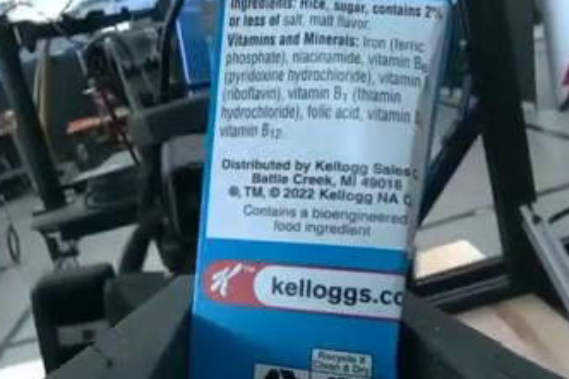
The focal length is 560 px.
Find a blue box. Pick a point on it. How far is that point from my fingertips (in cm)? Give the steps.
Where the fingertips would meet: pixel (281, 299), depth ≈ 11.0 cm
Blue box: pixel (329, 59), depth ≈ 8.6 cm
Forward = object depth − fingertip depth = 8.6 − 11.0 = -2.4 cm
Right of the fingertips ≈ 0.5 cm
Down from the fingertips ≈ -4.1 cm
Straight-line distance = √(forward² + right² + down²) = √((-2.4)² + 0.5² + (-4.1)²) = 4.8 cm
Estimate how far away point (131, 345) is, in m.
0.074
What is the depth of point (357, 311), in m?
0.084
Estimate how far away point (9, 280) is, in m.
4.118
